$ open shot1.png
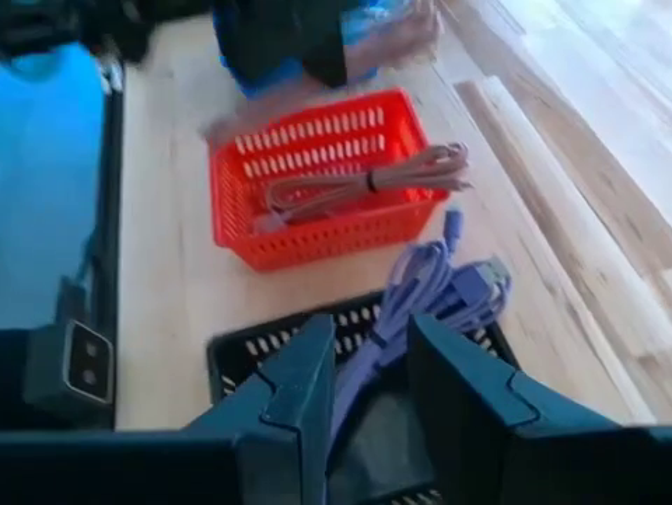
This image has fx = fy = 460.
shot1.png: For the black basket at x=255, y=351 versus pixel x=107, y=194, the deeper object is pixel x=107, y=194.
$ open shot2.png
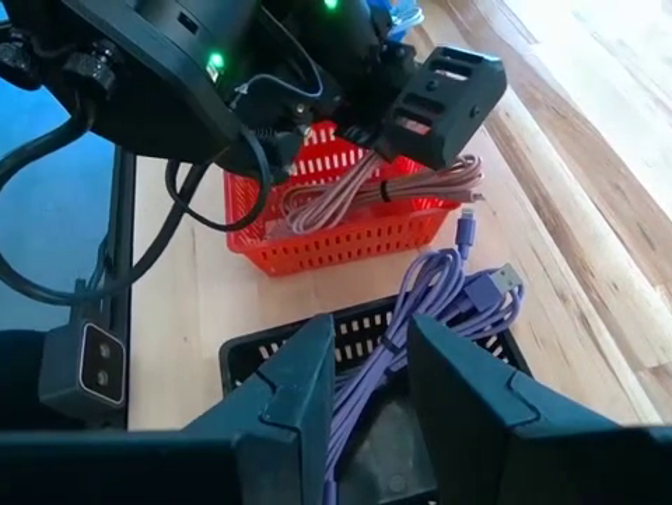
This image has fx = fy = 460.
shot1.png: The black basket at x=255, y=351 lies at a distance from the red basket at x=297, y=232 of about 0.079 m.
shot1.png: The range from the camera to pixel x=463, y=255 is 0.329 m.
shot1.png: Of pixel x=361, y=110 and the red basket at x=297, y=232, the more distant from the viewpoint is pixel x=361, y=110.
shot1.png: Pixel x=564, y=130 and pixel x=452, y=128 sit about 0.093 m from each other.
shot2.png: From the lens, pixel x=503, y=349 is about 0.246 m away.
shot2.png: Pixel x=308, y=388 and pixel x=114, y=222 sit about 0.368 m from each other.
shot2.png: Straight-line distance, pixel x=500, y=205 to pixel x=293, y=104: 0.213 m.
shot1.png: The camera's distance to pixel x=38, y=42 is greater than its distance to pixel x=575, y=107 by 0.122 m.
